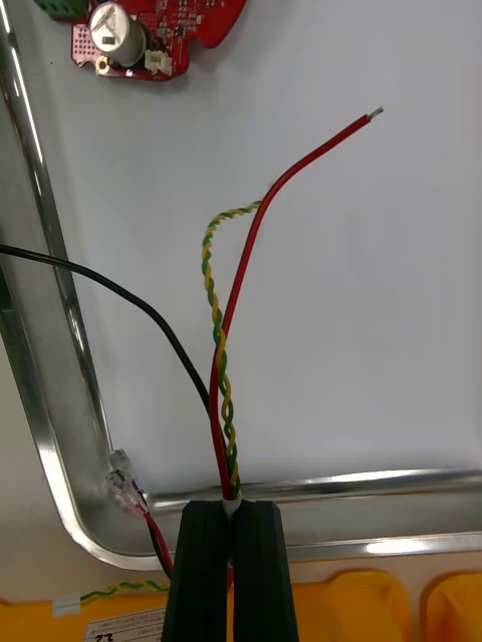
Estimate the true distance between the spot at pixel x=322, y=101 and the metal tray @ x=62, y=301. Measure in centimetres.
=> 14.6 centimetres
The spot at pixel x=50, y=19 nearer to the lens than the spot at pixel x=101, y=523? (yes/no)
=> Yes
Give the depth of the metal tray @ x=62, y=301 relative to the camera. Measure in centimetres.
=> 18.9 centimetres
I want to know how far the spot at pixel x=291, y=244 is from the camera. Measure in centimetres.
=> 18.0 centimetres
Estimate the distance that separates the spot at pixel x=291, y=244 and the spot at pixel x=50, y=19. Measure in centimetres.
=> 13.7 centimetres
How far does the camera sit from the spot at pixel x=73, y=168 (centimetres)?
=> 17.7 centimetres
